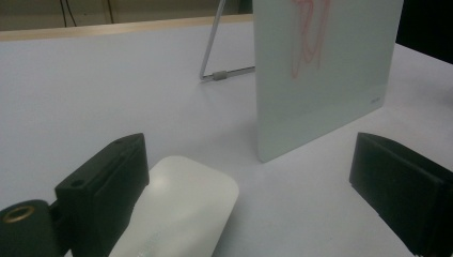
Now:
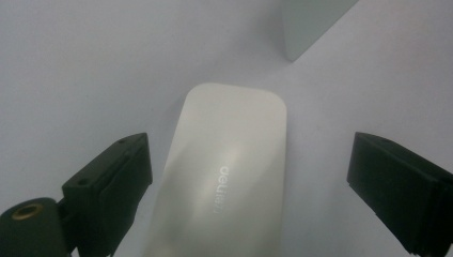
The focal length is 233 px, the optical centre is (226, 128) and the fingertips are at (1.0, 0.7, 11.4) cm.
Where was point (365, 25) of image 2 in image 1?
[333, 151]
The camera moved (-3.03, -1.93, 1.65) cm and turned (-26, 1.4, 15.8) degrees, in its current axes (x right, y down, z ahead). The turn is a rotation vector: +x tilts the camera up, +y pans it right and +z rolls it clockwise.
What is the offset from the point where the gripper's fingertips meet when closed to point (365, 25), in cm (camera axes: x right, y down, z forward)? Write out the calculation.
Same point in image 1: (333, 151)
Lens distortion: small
Corrected for the turn = (333, 151) rotated by (26, -1.4, -15.8) degrees = (323, 10)
Shift in x = 323 - 365 = -42 px
Pixels from centre = 323 - 226 = 97 px
Depth = (focal length × move right - pixels from centre × move ahead) / shift = (233 × (-3.03) - 97 × 1.65) / (-42) = (-705.99 - 160.05) / (-42) = -866.04 / (-42) = 20.6 cm
Right of the camera ≈ 12.5 cm
Down from the camera ≈ -9.3 cm
From the fingertips = (right, down, depth) - fingertips = (12.5, -9.3, 20.6) - (1.0, 0.7, 11.4) = (11.5, -10.0, 9.2) cm
Would closing now pinch that exact spot? no
